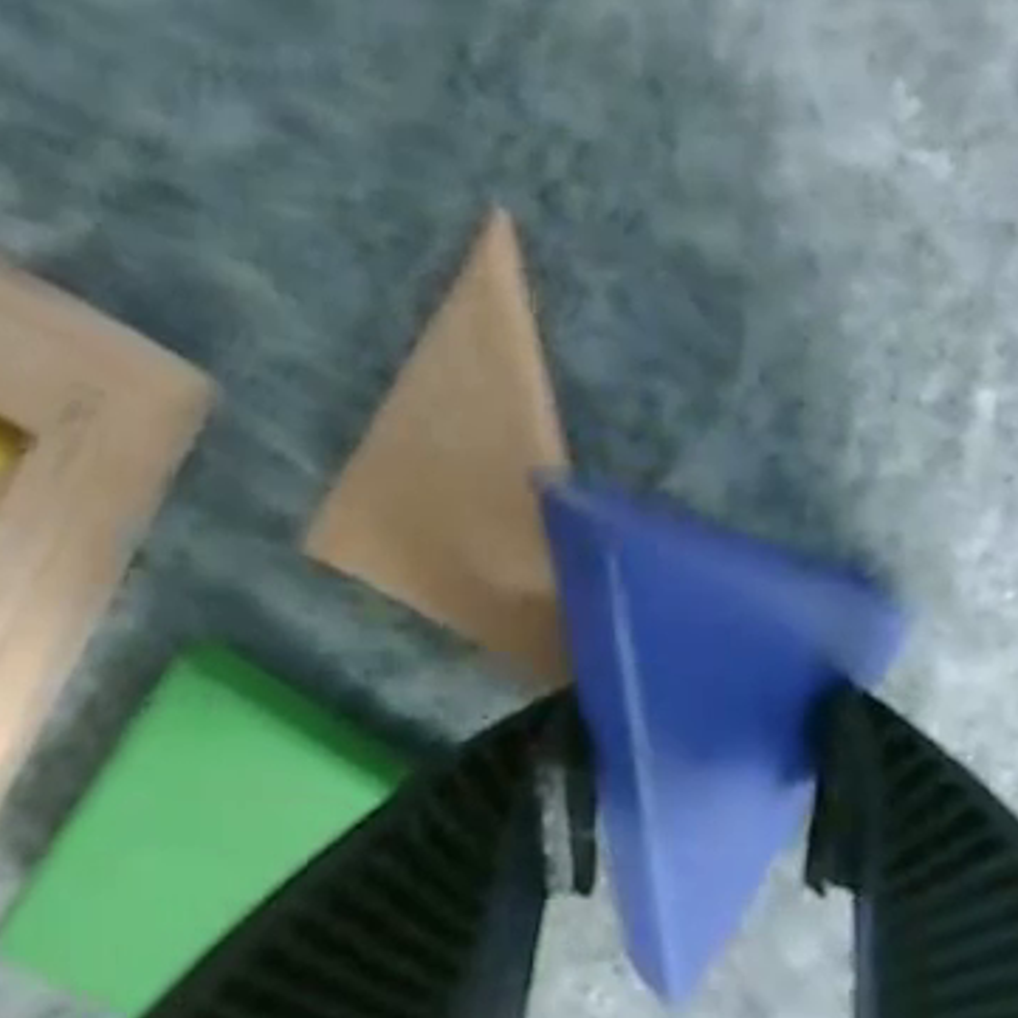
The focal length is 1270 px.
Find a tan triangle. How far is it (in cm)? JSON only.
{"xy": [432, 520], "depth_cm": 12.0}
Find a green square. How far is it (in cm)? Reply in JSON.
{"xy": [232, 776], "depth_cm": 11.8}
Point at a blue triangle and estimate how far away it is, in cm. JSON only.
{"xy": [709, 635], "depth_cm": 11.1}
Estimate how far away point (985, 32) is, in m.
0.12
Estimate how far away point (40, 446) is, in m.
0.11
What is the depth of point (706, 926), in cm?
11.8
